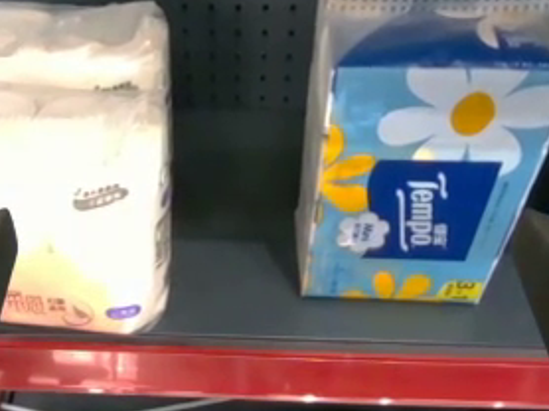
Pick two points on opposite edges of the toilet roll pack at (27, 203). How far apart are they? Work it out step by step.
Actual size ~ 22.8 cm
Opposite edges: (27, 4), (27, 323)
Apparent size = 323 - 4 = 319 px
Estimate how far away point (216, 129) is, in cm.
63.1
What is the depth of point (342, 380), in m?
0.473
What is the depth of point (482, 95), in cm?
36.1
